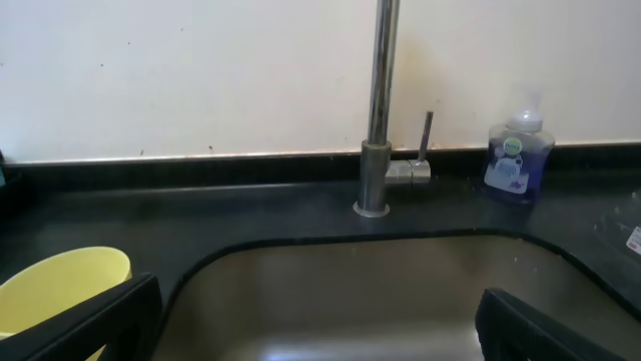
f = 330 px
I need the approach-axis distance from the fingertips to the tap at (381,100). 0.30 m
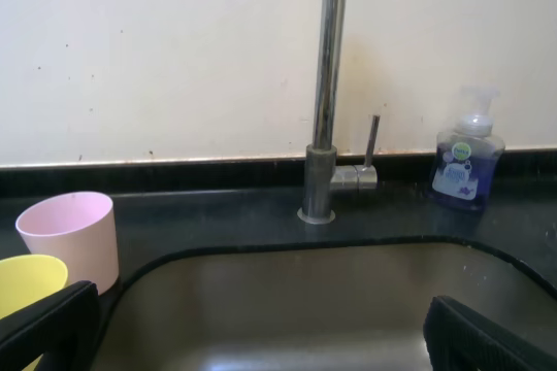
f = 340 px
I need the approach-axis distance from the fingertips to the soap bottle at (467,159). 0.35 m
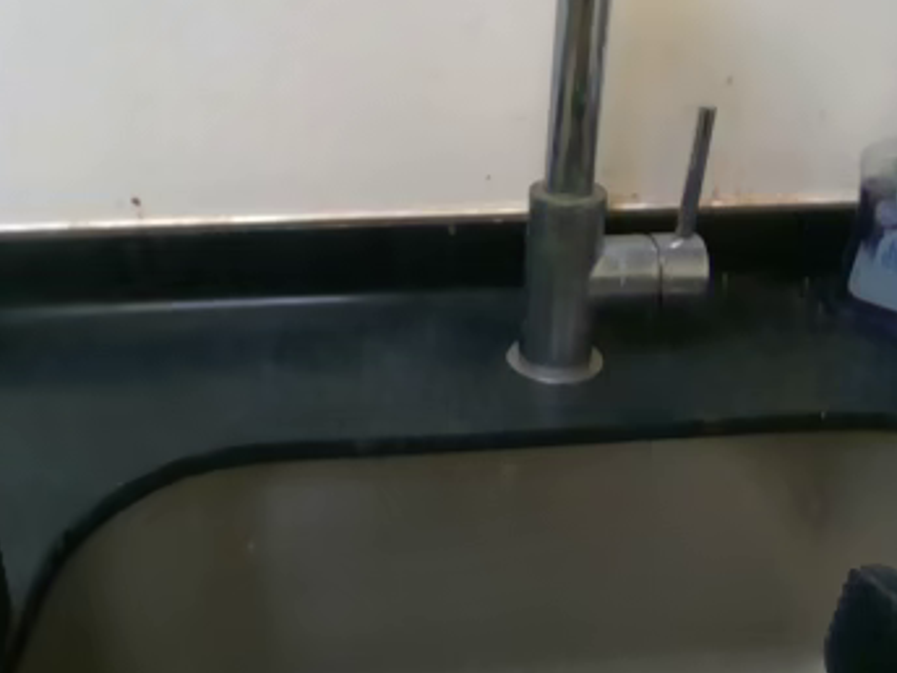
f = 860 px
I need the approach-axis distance from the fingertips to the faucet at (580,79). 0.30 m
